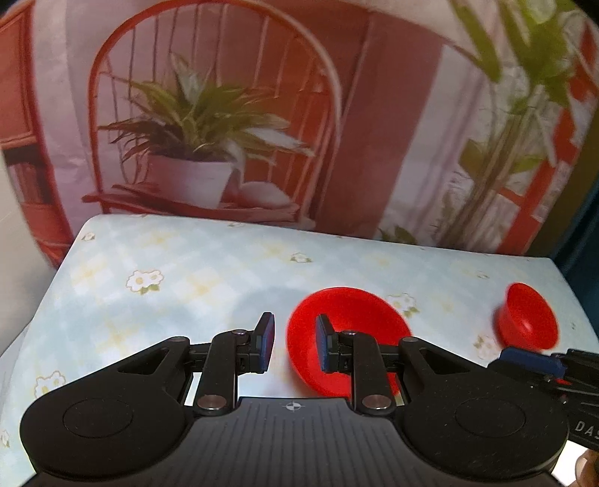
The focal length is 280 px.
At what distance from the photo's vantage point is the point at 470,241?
474mm

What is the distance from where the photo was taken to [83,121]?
13.06 inches

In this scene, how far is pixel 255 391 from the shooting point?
221mm

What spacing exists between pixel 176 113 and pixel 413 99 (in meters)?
0.33

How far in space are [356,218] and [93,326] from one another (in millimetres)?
414

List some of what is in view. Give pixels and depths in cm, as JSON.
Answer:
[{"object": "small red bowl", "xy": [528, 318], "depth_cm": 29.9}, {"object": "flowered tablecloth", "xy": [169, 285], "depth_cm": 29.0}, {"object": "potted plant", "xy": [195, 150], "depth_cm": 38.0}, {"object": "large red bowl", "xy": [354, 312], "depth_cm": 25.7}]

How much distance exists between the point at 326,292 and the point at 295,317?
1.59 inches

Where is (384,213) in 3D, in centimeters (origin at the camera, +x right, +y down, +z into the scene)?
(15.2, -6.3, 45.6)

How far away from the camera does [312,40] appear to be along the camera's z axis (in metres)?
0.28

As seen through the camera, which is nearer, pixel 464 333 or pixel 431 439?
pixel 431 439

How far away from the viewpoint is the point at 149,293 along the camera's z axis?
0.28m

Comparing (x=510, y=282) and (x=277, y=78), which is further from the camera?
(x=510, y=282)

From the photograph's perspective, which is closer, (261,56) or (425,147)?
(261,56)

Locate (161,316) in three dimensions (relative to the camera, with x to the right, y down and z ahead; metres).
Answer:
(-0.133, 0.066, 0.260)

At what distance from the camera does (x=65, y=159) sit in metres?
0.38

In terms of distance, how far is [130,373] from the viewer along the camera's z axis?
0.228 feet

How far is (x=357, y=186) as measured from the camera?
42.5 cm

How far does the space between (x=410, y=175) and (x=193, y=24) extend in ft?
1.25
